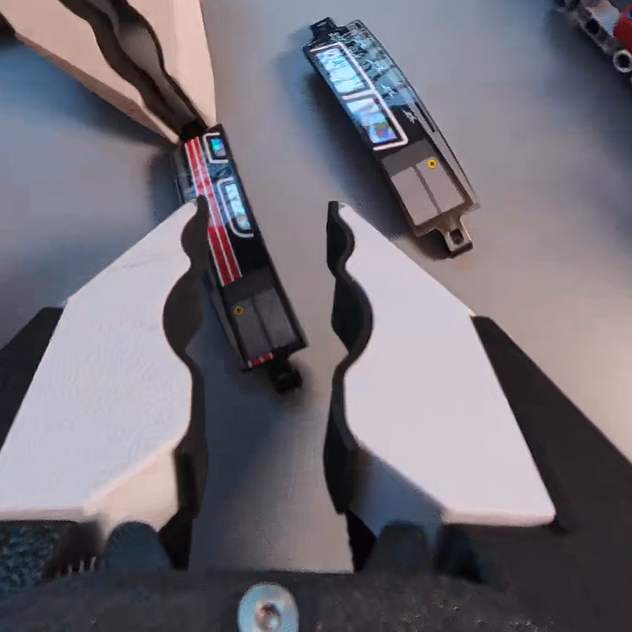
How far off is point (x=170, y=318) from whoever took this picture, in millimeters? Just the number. 94
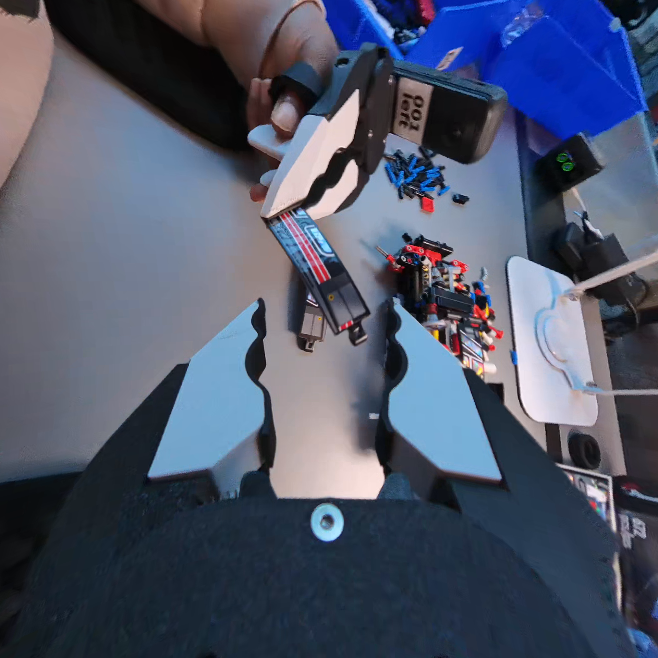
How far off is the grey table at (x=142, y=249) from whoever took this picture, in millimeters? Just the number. 210
